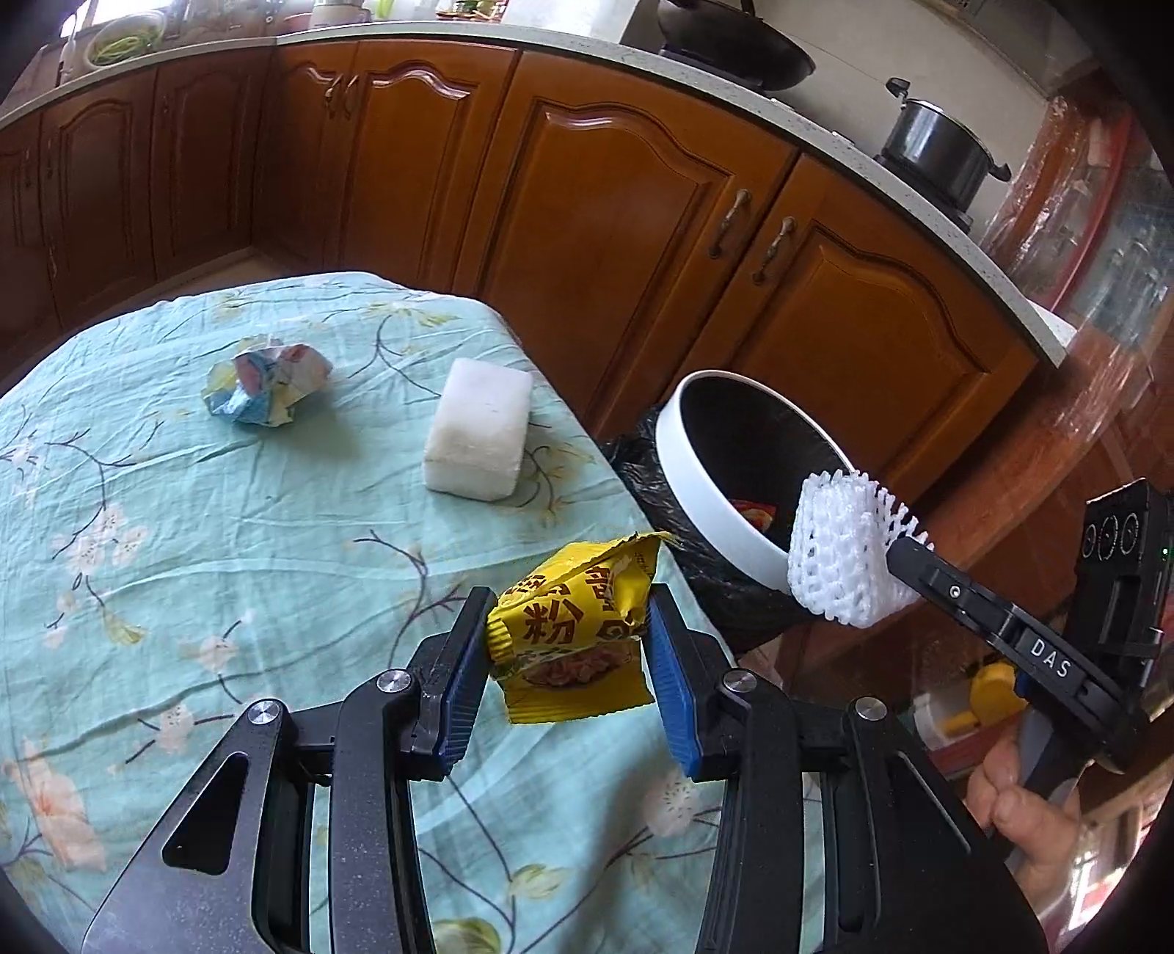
Question: Counting pixel rows from the top of the image, which of the yellow wrapper seen at column 564, row 630 or the white foam block seen at column 475, row 445 has the higher row index? Answer in JSON.
Answer: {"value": "the yellow wrapper"}

Question: If a vertical crop line were drawn between the paper wrapper seen at column 271, row 376 and the white foam block seen at column 475, row 445, which side, left or right, should you keep to retain the paper wrapper seen at column 271, row 376? Answer in JSON.
Answer: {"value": "left"}

Question: In image coordinates where y increases downward, which object has the bigger y value: the white foam block seen at column 475, row 445 or the yellow wrapper seen at column 564, row 630? Answer in JSON.
Answer: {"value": "the yellow wrapper"}

Question: If the yellow wrapper seen at column 564, row 630 and the paper wrapper seen at column 271, row 376 were towed in a line straight toward the camera, would the yellow wrapper seen at column 564, row 630 be in front? Answer in JSON.
Answer: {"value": "yes"}

Question: To tow the paper wrapper seen at column 271, row 376 toward the nearer side edge of the picture, do you pull it right? Answer in JSON.
Answer: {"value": "no"}

